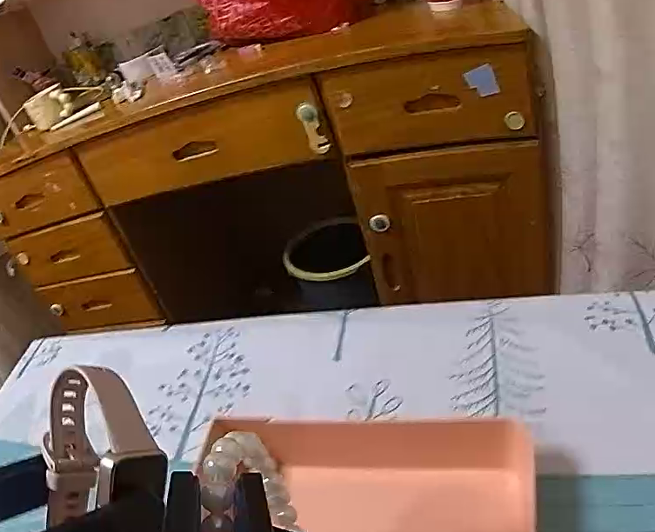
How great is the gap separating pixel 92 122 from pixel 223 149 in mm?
285

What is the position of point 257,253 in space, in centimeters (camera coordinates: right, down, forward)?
(-19.6, -3.6, 149.0)

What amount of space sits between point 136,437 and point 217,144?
0.841 metres

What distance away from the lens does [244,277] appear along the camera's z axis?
1.514m

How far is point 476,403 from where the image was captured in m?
0.325

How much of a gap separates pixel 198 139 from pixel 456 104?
44.8 cm

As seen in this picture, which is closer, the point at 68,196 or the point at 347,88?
the point at 347,88

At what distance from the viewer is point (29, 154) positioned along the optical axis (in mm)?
980

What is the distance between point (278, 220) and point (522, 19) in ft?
2.781

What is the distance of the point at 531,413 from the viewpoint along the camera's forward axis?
12.18 inches

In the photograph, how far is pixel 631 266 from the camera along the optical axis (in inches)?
21.71

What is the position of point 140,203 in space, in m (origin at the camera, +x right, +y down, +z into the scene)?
(-0.407, -0.146, 1.131)

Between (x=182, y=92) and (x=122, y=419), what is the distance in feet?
2.792

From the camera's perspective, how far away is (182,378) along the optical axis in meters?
0.412

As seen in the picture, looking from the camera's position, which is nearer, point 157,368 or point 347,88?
point 157,368

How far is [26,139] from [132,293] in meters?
0.463

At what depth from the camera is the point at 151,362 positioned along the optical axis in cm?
43.6

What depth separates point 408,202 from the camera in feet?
3.083

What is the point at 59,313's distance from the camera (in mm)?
1225

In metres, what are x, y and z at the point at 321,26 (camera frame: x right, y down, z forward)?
(0.009, -0.465, 0.965)

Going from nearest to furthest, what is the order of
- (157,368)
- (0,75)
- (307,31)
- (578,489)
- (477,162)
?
(578,489), (157,368), (477,162), (307,31), (0,75)

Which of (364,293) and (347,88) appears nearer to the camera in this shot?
(347,88)

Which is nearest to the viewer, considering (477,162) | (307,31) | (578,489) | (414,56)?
(578,489)
